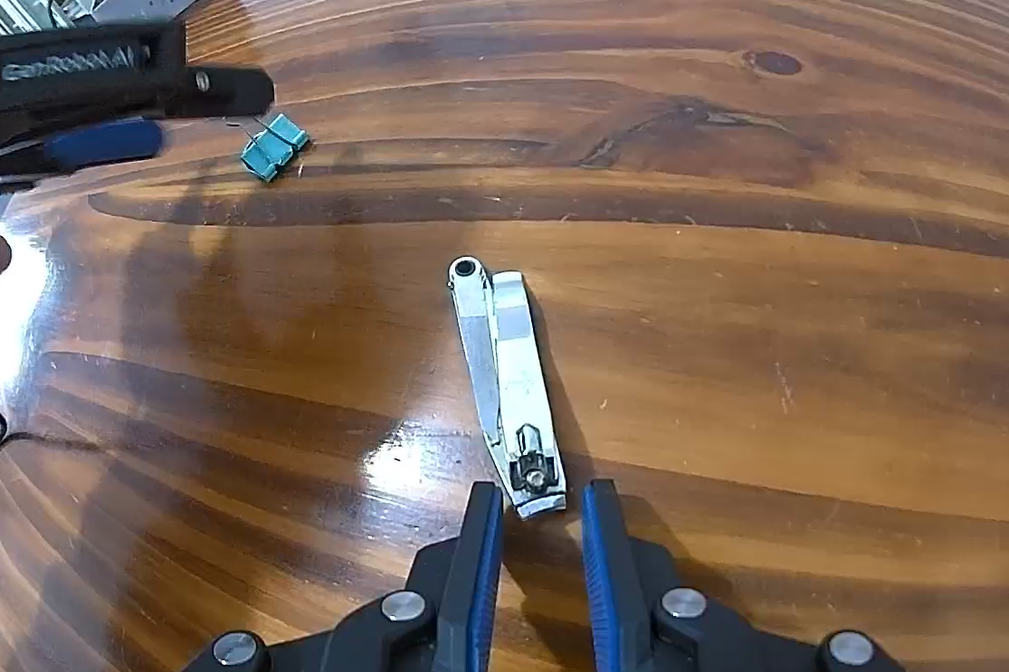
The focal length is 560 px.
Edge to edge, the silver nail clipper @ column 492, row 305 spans 2 centimeters.
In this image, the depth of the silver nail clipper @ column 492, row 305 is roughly 15 centimeters.
